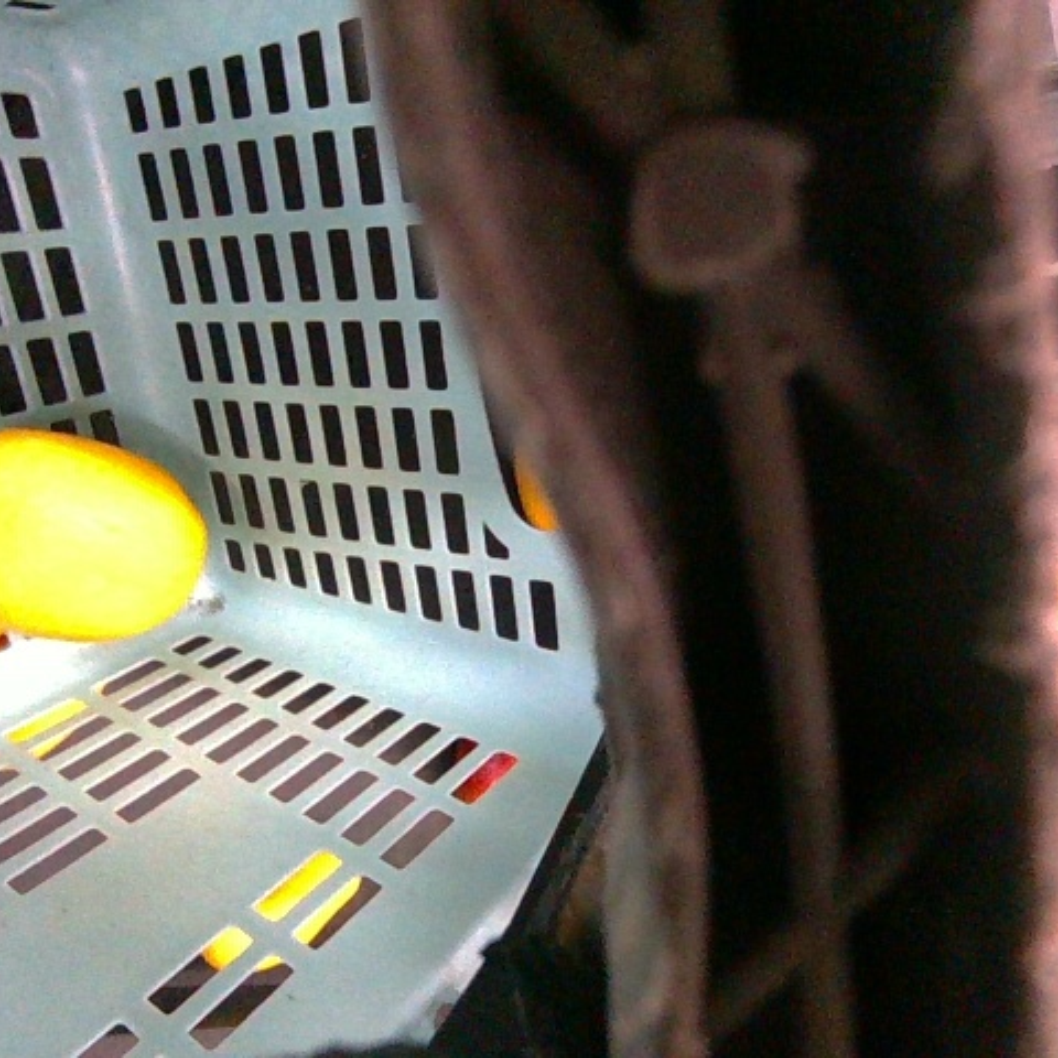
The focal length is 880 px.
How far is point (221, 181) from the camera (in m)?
0.268
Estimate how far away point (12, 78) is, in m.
0.261
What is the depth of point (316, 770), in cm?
25.9
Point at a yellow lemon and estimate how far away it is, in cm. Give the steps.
Pixel: (51, 532)
Opposite edges: (56, 433), (63, 640)
Span in the image = √((63 - 56)² + (640 - 433)²) = 207 px
Actual span ≈ 6.2 cm
Distance = focal length · actual span / span in the image = 880 · 6.2 / 207 = 26.4 cm
